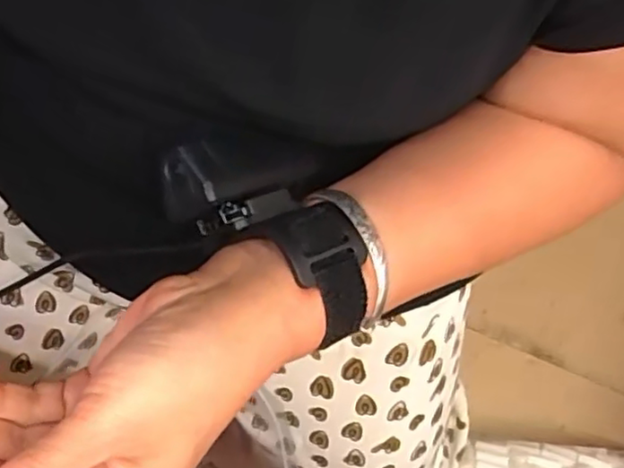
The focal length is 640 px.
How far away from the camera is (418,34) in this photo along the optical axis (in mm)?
245

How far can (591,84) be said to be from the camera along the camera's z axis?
0.281 meters

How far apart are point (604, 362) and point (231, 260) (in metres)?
1.087

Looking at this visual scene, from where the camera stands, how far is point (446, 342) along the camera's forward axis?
536 mm

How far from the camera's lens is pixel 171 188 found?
0.888 feet

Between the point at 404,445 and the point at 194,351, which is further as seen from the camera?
the point at 404,445

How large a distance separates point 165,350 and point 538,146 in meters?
0.188

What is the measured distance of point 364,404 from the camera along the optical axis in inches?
19.91

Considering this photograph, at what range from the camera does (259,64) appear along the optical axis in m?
0.260

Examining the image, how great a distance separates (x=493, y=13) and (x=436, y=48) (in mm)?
22

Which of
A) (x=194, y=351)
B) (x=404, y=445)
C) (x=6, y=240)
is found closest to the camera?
(x=194, y=351)

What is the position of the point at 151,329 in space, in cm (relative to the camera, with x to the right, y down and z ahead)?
(-5.8, 3.4, 22.4)

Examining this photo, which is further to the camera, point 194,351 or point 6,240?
point 6,240

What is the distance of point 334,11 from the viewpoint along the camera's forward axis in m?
0.244

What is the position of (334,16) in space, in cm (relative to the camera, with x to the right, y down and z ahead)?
(0.6, -7.8, 24.5)

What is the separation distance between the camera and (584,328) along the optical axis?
120.9 cm

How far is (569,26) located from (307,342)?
0.503ft

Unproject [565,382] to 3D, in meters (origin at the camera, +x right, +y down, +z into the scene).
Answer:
(0.416, 0.254, 1.158)

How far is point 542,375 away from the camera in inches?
45.77

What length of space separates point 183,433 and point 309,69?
14.4 cm

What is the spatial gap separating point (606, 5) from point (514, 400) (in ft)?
3.215

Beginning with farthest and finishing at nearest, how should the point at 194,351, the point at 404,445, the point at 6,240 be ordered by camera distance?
the point at 404,445 > the point at 6,240 > the point at 194,351
